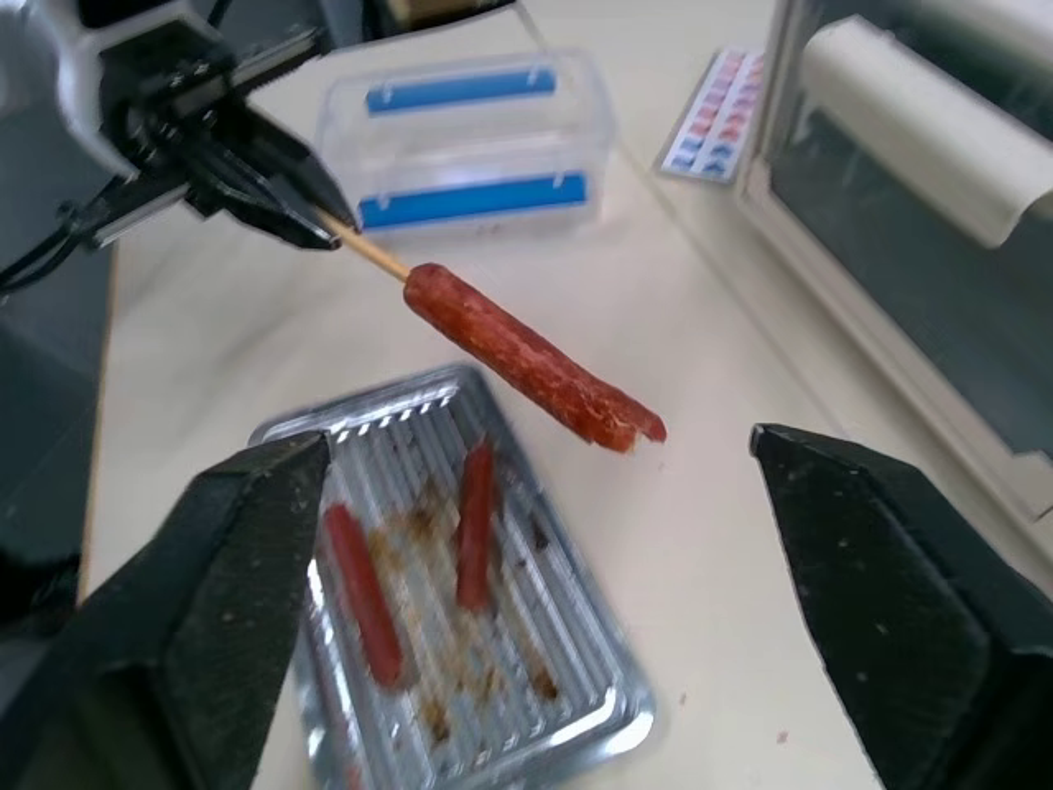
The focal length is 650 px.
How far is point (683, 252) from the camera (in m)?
0.437
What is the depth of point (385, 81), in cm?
48.9
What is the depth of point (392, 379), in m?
0.383
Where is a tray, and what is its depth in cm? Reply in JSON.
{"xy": [528, 692], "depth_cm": 27.3}
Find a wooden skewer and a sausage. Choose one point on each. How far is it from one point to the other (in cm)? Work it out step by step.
Wooden skewer: at (379, 255), depth ~ 24.3 cm
Sausage: at (583, 402), depth ~ 18.8 cm
Difference in the image plane ~ 9.0 cm
Depth difference = 24.3 - 18.8 = 5.5 cm
Total distance = sqrt(difference in the image plane**2 + depth difference**2) = sqrt(9.0**2 + 5.5**2) = 10.5 cm
